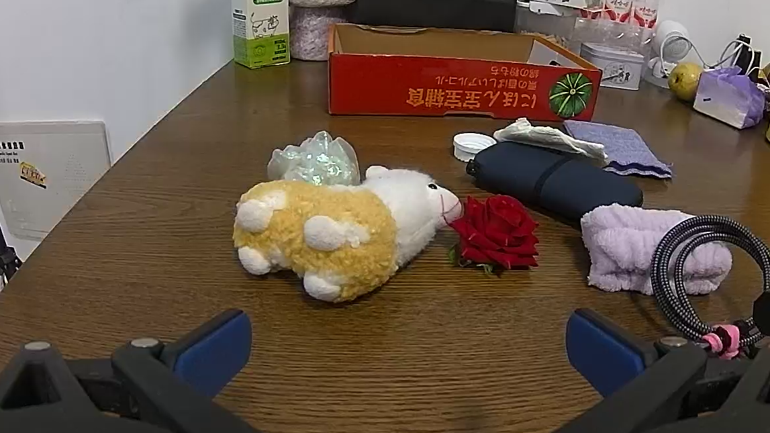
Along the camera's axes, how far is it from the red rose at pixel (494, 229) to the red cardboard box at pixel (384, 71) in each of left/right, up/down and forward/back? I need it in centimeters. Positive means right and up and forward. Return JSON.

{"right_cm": -8.0, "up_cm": 15.2, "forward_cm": 21.8}

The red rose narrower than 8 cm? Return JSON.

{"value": true}

